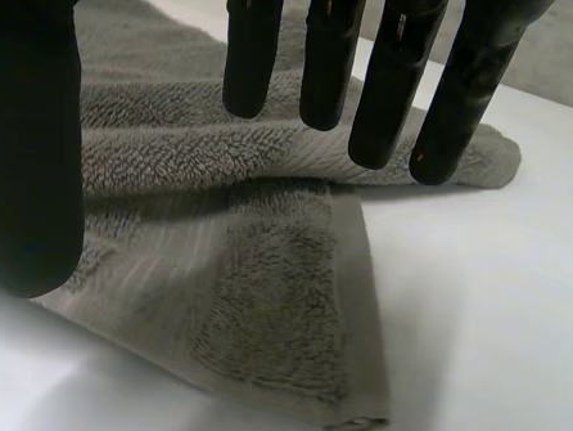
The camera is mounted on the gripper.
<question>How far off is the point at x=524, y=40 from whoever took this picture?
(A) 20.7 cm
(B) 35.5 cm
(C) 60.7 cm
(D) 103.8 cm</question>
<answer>C</answer>
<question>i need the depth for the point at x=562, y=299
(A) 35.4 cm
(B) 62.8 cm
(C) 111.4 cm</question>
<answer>A</answer>
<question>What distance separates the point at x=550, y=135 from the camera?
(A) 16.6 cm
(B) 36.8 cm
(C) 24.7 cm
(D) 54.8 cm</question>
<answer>D</answer>
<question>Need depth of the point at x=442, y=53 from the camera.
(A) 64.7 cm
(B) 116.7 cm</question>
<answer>A</answer>
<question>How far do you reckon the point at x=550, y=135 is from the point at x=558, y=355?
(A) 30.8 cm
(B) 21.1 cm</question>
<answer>A</answer>
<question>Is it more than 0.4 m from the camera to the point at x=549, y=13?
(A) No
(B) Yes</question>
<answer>B</answer>
